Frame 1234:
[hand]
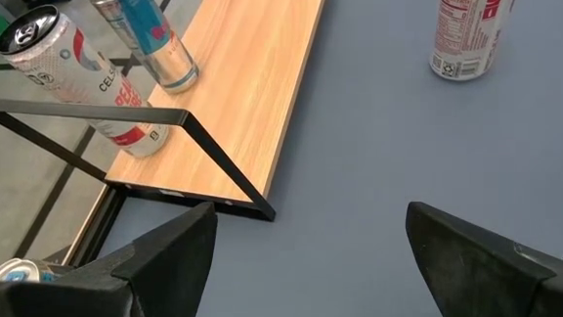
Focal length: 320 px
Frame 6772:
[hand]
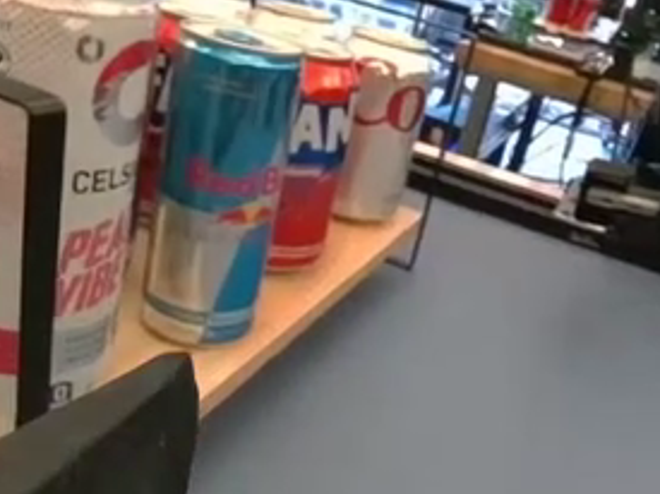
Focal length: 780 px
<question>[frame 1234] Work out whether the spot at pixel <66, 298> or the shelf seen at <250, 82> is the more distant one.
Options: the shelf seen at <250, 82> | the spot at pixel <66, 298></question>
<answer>the shelf seen at <250, 82></answer>
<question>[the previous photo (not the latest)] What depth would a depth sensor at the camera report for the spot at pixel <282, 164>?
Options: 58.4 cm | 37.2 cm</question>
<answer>37.2 cm</answer>
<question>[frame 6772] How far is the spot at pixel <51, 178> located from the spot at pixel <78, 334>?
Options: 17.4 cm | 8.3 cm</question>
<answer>8.3 cm</answer>
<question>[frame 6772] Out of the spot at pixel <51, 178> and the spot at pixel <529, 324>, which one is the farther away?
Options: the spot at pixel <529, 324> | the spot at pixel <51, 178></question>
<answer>the spot at pixel <529, 324></answer>
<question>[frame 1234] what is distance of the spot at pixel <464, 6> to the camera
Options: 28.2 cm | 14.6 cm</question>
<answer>28.2 cm</answer>
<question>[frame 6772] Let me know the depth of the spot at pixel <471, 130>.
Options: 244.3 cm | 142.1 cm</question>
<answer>244.3 cm</answer>
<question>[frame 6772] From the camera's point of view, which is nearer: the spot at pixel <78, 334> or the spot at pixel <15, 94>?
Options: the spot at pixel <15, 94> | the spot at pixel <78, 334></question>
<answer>the spot at pixel <15, 94></answer>
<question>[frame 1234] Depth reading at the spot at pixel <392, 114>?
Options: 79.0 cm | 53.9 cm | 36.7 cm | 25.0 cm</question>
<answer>36.7 cm</answer>
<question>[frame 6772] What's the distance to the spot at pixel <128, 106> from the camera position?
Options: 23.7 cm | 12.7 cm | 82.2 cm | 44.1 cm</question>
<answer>23.7 cm</answer>
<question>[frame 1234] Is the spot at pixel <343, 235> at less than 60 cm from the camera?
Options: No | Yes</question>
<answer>Yes</answer>
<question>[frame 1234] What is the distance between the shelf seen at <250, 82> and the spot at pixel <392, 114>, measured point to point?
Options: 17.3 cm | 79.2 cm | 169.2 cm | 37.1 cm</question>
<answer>17.3 cm</answer>
